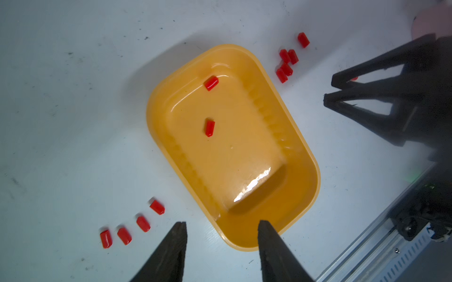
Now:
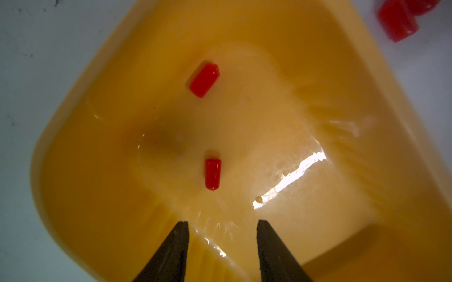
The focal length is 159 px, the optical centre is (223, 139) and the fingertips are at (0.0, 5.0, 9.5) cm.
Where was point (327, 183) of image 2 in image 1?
[262, 137]
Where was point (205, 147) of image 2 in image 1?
[206, 115]
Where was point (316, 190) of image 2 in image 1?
[258, 142]
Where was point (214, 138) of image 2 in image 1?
[211, 111]
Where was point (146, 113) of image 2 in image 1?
[182, 92]
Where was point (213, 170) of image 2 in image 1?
[210, 126]
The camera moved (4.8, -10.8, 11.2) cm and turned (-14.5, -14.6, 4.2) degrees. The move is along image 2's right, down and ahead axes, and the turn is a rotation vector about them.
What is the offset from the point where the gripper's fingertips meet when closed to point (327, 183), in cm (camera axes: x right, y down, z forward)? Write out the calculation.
Match in image 1: (262, 137)
Lens distortion: small
Without the rotation = (262, 137) rotated by (14.5, 14.6, -4.2) degrees = (310, 88)
Disparity in y = 88 - 183 = -95 px
Pixels from centre = 88 - 139 = -51 px
Depth = (focal length * move down - pixels from centre * move ahead) / disparity = (159 * (-10.8) - (-51) * 11.2) / (-95) = (-1717.2 - (-571.2)) / (-95) = -1146 / (-95) = 12.1 cm
Right of the camera ≈ 8.0 cm
Down from the camera ≈ 3.2 cm
Offset = (right, down, depth) - fingertips = (8.0, 3.2, 12.1) - (0.0, 5.0, 9.5) = (8.0, -1.8, 2.6) cm
Between the fingers? no
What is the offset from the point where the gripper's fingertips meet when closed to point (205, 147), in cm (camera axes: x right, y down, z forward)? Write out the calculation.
Match in image 1: (206, 115)
Lens distortion: small
Without the rotation = (206, 115) rotated by (14.5, 14.6, -4.2) degrees = (244, 71)
Disparity in y = 71 - 147 = -76 px
Pixels from centre = 71 - 139 = -68 px
Depth = (focal length * move down - pixels from centre * move ahead) / disparity = (159 * (-10.8) - (-68) * 11.2) / (-76) = (-1717.2 - (-761.6)) / (-76) = -955.6 / (-76) = 12.6 cm
Right of the camera = (x - centre x) * depth / focal length = (205 - 223) * 12.6 / 159 = -1.4 cm
Down from the camera = (y - centre y) * depth / focal length = (147 - 139) * 12.6 / 159 = 0.6 cm
Offset = (right, down, depth) - fingertips = (-1.4, 0.6, 12.6) - (0.0, 5.0, 9.5) = (-1.4, -4.4, 3.1) cm
Between the fingers? no
